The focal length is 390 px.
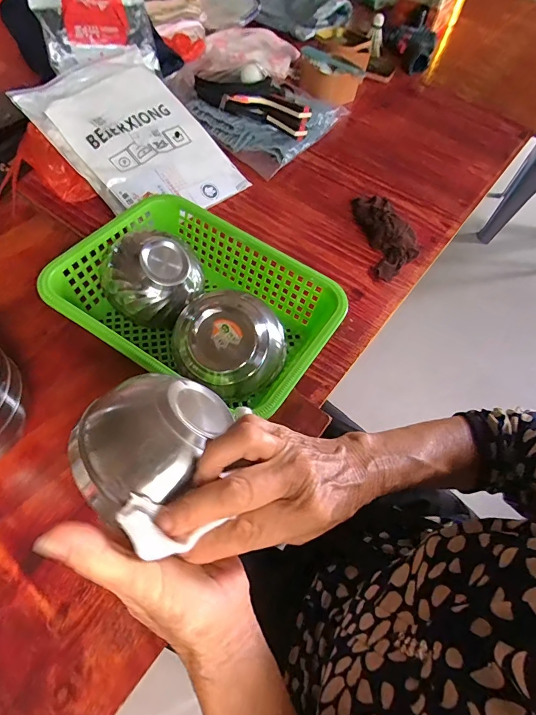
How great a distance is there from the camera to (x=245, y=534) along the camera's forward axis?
219mm

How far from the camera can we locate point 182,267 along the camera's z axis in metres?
0.47

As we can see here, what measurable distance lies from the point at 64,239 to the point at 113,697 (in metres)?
0.54

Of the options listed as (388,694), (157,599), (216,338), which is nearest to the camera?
(157,599)

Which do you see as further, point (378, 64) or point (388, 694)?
point (378, 64)

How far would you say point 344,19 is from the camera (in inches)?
41.48

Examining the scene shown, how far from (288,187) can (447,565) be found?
60.4 cm

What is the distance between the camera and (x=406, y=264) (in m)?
0.61

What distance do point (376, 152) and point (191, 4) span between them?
0.57 metres

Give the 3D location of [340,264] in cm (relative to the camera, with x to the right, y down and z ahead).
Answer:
(11.1, -14.3, 60.0)

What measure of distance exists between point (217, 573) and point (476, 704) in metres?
0.15

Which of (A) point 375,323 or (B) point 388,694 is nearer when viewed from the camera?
(B) point 388,694

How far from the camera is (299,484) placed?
0.23 meters

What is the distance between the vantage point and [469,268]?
138.8 cm

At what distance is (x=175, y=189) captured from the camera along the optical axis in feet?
2.02

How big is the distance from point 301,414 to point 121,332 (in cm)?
24.3

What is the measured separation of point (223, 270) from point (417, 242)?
0.33 m

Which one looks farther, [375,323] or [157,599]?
[375,323]

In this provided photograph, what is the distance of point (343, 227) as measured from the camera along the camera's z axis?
64.3cm

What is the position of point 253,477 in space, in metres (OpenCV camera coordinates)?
(-0.009, 0.069, 0.223)

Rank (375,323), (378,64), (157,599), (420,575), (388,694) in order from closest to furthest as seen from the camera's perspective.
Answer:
(157,599) → (388,694) → (420,575) → (375,323) → (378,64)

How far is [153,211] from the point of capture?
0.51 meters

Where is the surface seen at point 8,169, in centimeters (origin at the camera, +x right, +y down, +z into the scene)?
(-40.4, -29.2, 60.8)
